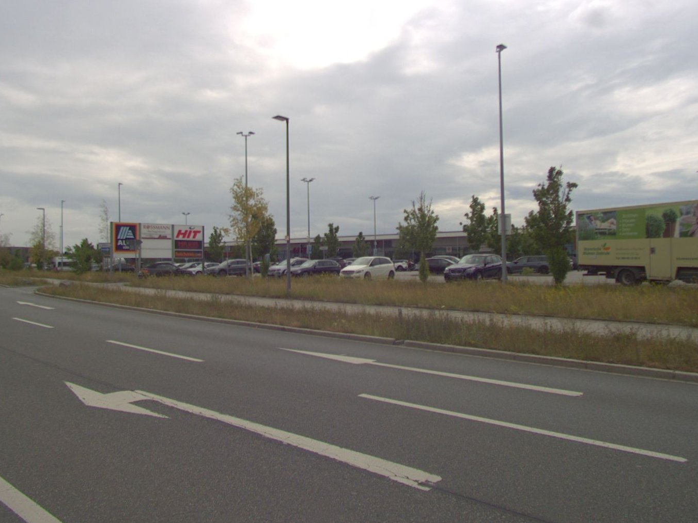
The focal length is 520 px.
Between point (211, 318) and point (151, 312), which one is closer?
point (211, 318)

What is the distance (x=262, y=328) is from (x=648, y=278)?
60.7 feet

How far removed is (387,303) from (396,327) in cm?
684

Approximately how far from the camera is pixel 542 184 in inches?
847

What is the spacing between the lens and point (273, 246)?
3512 cm

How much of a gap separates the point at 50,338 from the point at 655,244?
22.3 m

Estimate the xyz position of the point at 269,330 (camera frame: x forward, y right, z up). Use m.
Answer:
(12.04, -1.88, -1.57)

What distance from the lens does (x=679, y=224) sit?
70.0 ft

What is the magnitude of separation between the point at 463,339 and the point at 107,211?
40.4 meters

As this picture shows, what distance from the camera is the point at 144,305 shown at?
1705 cm

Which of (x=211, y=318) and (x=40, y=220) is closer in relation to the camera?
(x=211, y=318)

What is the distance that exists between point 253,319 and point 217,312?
8.17 ft

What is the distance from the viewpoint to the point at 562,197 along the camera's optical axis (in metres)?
21.7

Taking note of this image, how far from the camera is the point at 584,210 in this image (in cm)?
2519

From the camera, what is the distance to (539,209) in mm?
22106

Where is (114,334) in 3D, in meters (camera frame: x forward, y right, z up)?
(10.79, -5.08, -1.53)

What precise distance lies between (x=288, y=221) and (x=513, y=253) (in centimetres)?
4190

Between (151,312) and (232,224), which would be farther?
(232,224)

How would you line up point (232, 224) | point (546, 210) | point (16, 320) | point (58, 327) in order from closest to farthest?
1. point (58, 327)
2. point (16, 320)
3. point (546, 210)
4. point (232, 224)

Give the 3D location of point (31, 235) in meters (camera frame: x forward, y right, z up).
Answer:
(58.07, -37.56, 2.95)

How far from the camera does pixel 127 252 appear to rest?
3968 cm

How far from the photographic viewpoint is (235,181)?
2513 centimetres

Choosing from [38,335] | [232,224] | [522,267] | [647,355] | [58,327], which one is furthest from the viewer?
[522,267]
